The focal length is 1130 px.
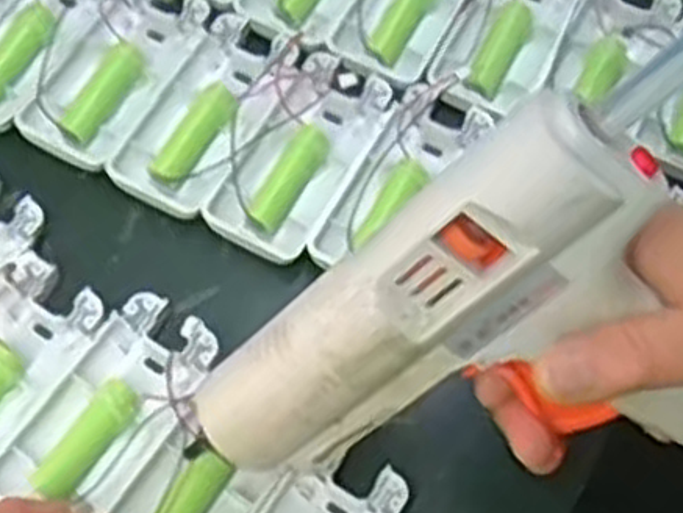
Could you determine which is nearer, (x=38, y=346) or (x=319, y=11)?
(x=38, y=346)

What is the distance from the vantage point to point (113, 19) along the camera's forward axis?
0.516 meters

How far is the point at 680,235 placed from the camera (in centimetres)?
34.9

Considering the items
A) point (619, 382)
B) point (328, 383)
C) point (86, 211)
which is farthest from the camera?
point (86, 211)

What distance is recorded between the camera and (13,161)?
0.485 meters

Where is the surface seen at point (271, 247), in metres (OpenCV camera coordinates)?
(-0.029, -0.004, 0.464)

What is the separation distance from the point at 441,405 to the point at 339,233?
0.082 meters

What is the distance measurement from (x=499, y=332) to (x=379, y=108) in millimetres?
173

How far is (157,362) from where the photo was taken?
0.450 meters

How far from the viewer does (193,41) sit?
0.506m

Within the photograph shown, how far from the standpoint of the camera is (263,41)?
0.512 meters

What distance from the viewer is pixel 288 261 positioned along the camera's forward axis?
46.4cm

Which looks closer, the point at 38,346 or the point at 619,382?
the point at 619,382

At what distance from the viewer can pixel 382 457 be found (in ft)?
1.394

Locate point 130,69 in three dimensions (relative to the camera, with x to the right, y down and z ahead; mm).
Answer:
(-93, -82, 498)

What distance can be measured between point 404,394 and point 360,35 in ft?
0.644

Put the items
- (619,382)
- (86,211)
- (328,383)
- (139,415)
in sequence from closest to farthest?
(619,382) → (328,383) → (139,415) → (86,211)

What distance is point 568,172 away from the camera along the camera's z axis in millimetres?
307

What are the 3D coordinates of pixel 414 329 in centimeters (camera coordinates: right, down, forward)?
(2.2, 2.2, 34.7)

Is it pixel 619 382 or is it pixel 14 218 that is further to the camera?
pixel 14 218

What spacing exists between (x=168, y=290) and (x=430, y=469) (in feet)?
0.422

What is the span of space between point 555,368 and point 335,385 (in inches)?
2.81

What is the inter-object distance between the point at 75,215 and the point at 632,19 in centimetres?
26.6
